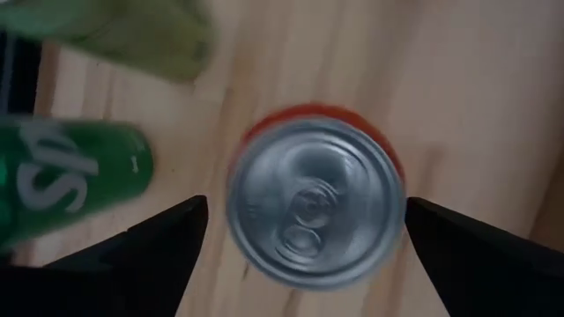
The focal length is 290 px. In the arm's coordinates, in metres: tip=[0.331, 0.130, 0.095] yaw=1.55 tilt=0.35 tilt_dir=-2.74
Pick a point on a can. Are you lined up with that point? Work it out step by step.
Can: pixel (315, 208)
Where the gripper would land: (310, 210)
Offset right in the image: about 0.003 m
Offset up in the image: about 0.005 m
Image right, in the arm's axes = (cos(yaw), sin(yaw)) = (cos(1.55), sin(1.55)) = (0.021, 1.000)
Image up, in the arm's axes = (-sin(yaw), cos(yaw)) = (-1.000, 0.021)
Move = offset right * image right + offset up * image up = 0.003 * (0.021, 1.000) + 0.005 * (-1.000, 0.021) = (-0.005, 0.003) m
New position = tip + move = (0.331, 0.130) + (-0.005, 0.003) = (0.326, 0.133) m
Distance to move = sqrt((-0.005)^2 + 0.003^2) = 0.006 m
Lined up (within 0.02 m)? 0.006 < 0.02, so yes
